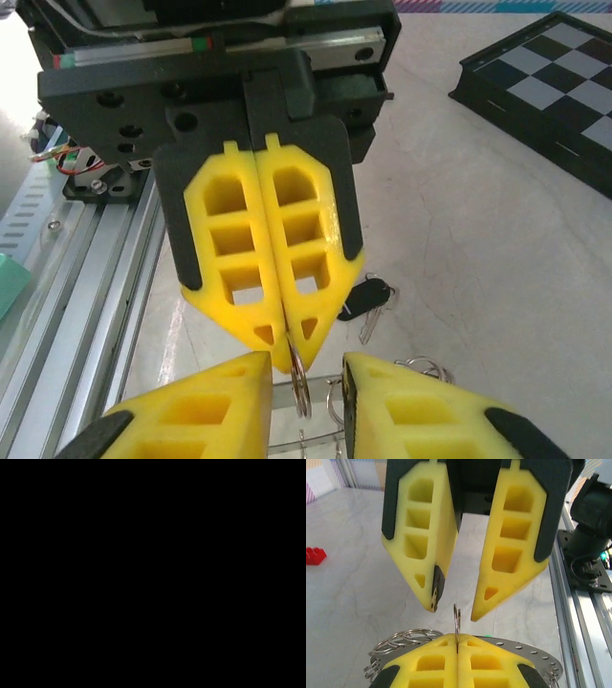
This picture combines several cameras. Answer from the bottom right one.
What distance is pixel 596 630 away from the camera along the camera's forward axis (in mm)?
272

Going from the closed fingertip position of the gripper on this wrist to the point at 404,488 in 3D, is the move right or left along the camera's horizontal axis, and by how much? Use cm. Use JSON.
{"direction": "left", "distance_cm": 2.3}

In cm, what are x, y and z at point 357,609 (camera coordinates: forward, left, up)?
(29.7, 15.7, -5.6)

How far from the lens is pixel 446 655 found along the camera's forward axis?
0.069m

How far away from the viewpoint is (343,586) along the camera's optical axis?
1.092 ft

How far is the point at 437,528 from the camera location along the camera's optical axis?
77 mm

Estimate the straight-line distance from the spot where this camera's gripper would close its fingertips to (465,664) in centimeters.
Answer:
3.0

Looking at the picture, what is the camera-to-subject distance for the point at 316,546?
1.383ft

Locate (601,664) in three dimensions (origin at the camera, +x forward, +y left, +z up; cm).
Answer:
(23.8, -18.6, -11.5)

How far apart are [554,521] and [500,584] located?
3.1 centimetres

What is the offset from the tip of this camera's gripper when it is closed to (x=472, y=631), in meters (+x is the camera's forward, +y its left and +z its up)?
(0.178, -0.023, -0.047)

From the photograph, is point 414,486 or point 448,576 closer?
point 414,486

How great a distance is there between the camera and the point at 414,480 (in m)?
0.077

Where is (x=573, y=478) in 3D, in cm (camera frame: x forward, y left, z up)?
(9.8, -6.2, 5.1)

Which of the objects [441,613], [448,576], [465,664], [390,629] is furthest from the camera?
[448,576]

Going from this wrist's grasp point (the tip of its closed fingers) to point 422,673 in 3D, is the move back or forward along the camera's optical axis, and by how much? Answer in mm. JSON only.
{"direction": "back", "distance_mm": 34}

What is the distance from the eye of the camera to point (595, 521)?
0.305 m

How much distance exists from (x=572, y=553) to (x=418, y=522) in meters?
0.383

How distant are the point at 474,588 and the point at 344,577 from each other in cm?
24.3

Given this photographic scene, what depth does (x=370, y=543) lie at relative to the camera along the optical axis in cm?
43.2

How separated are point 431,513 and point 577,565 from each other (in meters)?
0.373

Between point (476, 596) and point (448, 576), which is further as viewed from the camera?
point (448, 576)

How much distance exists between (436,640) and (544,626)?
244 mm

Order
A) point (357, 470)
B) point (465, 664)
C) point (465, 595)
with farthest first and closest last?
point (357, 470)
point (465, 595)
point (465, 664)

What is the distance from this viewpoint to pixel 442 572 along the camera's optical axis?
0.094 metres

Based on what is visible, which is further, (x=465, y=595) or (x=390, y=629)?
(x=465, y=595)

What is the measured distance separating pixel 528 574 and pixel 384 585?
0.305 meters
